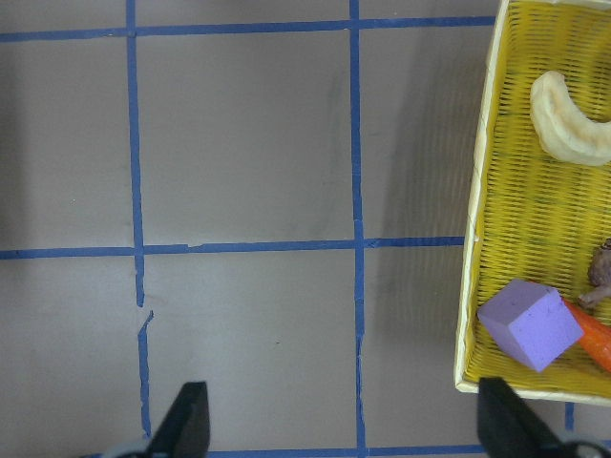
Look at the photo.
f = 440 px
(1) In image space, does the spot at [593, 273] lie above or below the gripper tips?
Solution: above
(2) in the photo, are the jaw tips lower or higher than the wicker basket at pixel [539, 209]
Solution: lower
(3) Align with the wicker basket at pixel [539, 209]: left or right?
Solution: right
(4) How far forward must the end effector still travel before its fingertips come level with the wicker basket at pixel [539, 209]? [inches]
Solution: about 12.9 in
